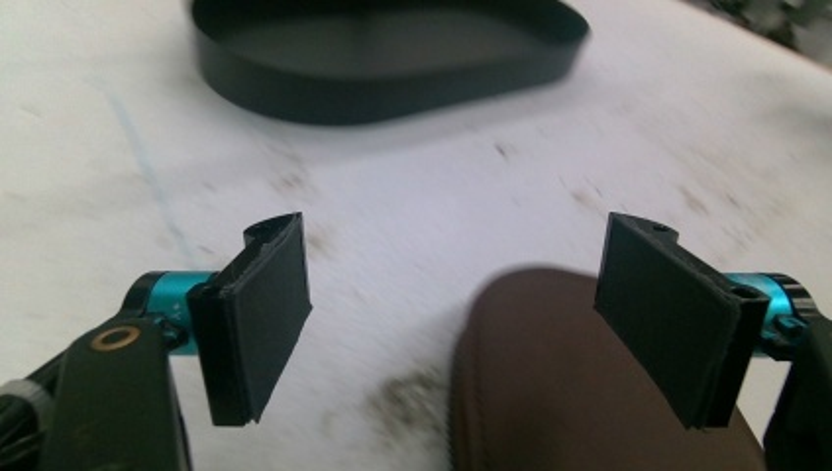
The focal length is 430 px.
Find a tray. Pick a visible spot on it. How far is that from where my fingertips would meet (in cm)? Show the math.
Where the fingertips would meet: at (452, 263), depth ≈ 11.4 cm
Tray: at (381, 53), depth ≈ 29.8 cm
Forward = object depth - fingertip depth = 29.8 - 11.4 = 18.4 cm
Right of the fingertips ≈ -3.4 cm
Down from the fingertips ≈ -13.5 cm
Total distance = √(forward² + right² + down²) = √(18.4² + (-3.4)² + (-13.5)²) = 23.1 cm
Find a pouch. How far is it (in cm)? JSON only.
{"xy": [579, 391], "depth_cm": 13.2}
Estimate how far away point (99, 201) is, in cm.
17.0
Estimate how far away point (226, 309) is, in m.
0.067
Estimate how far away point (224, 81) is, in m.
0.224
